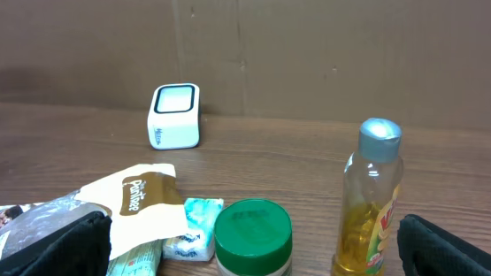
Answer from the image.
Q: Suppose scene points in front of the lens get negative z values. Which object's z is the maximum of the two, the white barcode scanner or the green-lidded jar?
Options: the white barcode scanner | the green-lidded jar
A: the green-lidded jar
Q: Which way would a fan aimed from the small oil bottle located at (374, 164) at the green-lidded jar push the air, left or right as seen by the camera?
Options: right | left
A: left
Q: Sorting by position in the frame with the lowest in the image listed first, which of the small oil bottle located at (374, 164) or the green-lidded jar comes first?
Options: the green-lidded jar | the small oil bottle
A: the green-lidded jar
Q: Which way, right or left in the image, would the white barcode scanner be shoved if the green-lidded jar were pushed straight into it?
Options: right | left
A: left
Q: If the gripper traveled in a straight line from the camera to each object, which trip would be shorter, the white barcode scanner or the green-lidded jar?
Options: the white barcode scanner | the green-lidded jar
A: the green-lidded jar
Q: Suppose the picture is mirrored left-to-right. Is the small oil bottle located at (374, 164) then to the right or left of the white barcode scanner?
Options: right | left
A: left
